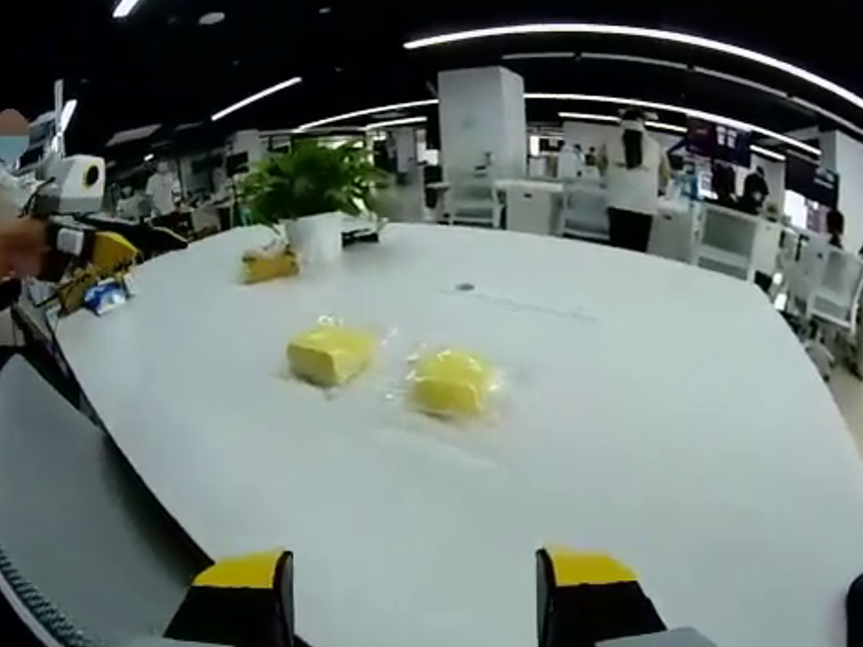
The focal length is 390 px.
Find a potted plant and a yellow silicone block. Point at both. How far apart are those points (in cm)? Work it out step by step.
Potted plant: at (301, 190), depth ≈ 79.8 cm
Yellow silicone block: at (329, 352), depth ≈ 43.3 cm
Difference in the image plane ≈ 44.1 cm
Depth difference = 79.8 - 43.3 = 36.5 cm
Distance = √(difference in the image plane² + depth difference²) = √(44.1² + 36.5²) = 57.2 cm
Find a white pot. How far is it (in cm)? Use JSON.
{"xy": [318, 236], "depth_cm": 88.8}
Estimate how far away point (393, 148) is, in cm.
509.3
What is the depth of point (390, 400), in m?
0.416
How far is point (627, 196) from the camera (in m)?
2.127
